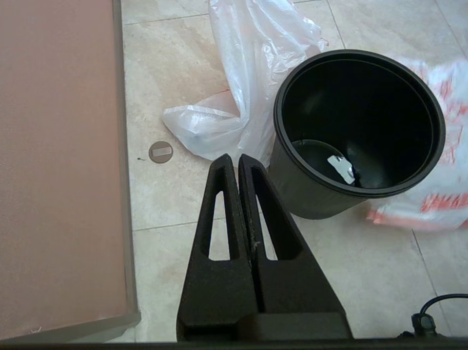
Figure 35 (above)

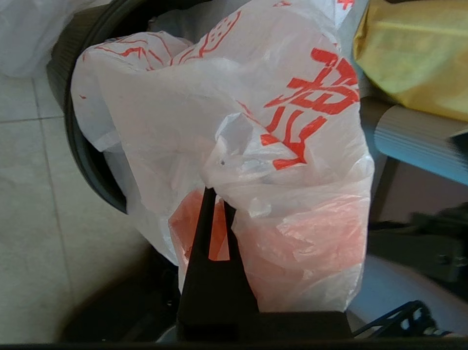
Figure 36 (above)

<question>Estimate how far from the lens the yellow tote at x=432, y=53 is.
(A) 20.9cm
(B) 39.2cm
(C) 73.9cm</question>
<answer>(C) 73.9cm</answer>
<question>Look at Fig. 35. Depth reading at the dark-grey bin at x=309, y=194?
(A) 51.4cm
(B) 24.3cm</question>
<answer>(A) 51.4cm</answer>
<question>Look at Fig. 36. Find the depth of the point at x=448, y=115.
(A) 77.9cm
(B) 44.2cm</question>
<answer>(A) 77.9cm</answer>
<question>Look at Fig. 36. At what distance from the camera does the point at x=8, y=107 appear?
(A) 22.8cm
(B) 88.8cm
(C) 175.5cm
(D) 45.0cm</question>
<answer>(D) 45.0cm</answer>
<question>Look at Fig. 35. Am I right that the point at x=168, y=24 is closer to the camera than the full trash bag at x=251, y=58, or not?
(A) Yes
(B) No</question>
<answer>(B) No</answer>
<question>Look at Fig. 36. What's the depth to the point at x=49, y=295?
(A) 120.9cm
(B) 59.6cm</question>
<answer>(B) 59.6cm</answer>
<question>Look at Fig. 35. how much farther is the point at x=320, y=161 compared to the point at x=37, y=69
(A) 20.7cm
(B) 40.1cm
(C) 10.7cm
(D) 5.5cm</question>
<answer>(B) 40.1cm</answer>
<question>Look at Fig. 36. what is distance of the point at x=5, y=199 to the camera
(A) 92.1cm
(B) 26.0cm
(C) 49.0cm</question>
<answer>(C) 49.0cm</answer>
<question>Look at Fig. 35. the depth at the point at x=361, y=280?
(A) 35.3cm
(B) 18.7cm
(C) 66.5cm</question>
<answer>(C) 66.5cm</answer>
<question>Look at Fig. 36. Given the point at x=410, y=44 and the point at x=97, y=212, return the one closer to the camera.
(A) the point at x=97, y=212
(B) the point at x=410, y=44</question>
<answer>(A) the point at x=97, y=212</answer>
